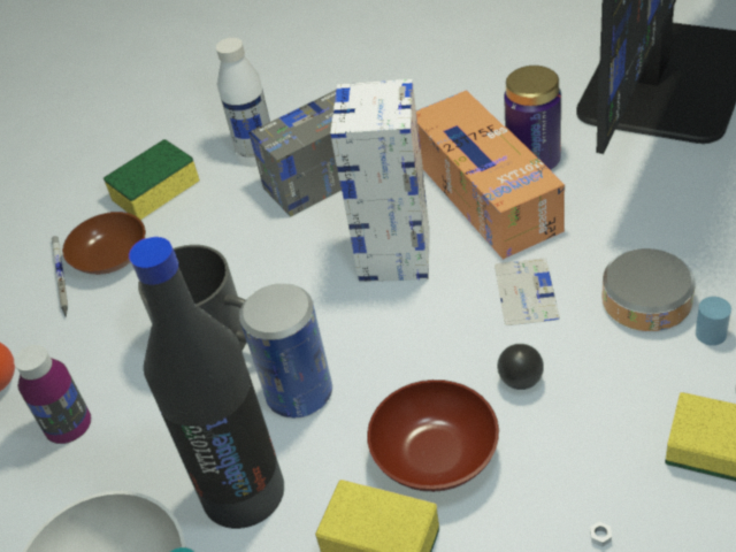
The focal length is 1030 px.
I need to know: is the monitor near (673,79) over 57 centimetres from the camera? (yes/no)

Yes

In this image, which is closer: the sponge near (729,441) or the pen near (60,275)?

The sponge

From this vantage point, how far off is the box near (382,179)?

Approx. 97.7 centimetres

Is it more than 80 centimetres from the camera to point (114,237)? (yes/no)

Yes

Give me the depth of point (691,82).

Approx. 122.8 centimetres

